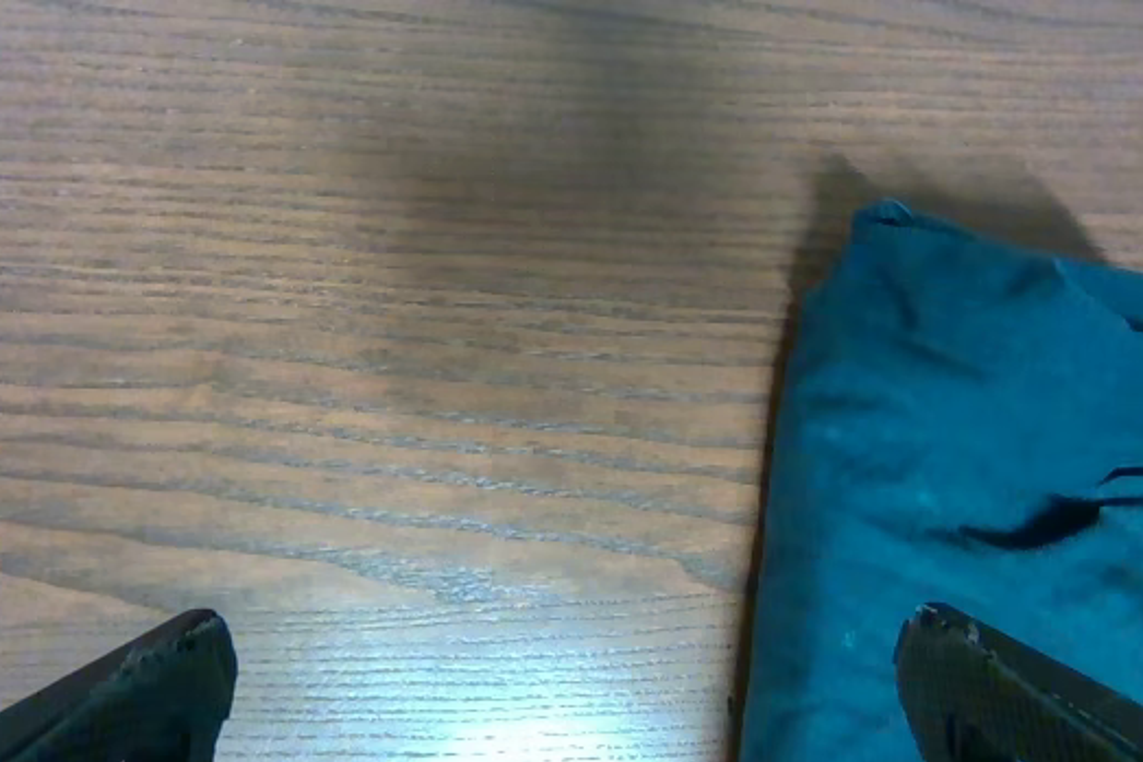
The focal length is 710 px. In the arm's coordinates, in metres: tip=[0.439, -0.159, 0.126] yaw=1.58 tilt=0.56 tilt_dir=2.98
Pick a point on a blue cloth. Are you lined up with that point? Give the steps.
Blue cloth: pixel (1015, 378)
Where the gripper would land: (516, 538)
Offset right in the image ≈ 0.129 m
Offset up in the image ≈ 0.048 m
Image right, in the arm's axes = (cos(yaw), sin(yaw)) = (cos(1.58), sin(1.58)) = (-0.009, 1.000)
Image up, in the arm's axes = (-sin(yaw), cos(yaw)) = (-1.000, -0.009)
Move = offset right × image right + offset up × image up = 0.129 × (-0.009, 1.000) + 0.048 × (-1.000, -0.009) = (-0.049, 0.129) m
Target = tip + move = (0.439, -0.159) + (-0.049, 0.129) = (0.390, -0.030) m
Distance to move = √((-0.049)² + 0.129²) = 0.138 m
Lined up (within 0.02 m)? 0.138 ≥ 0.02, so no
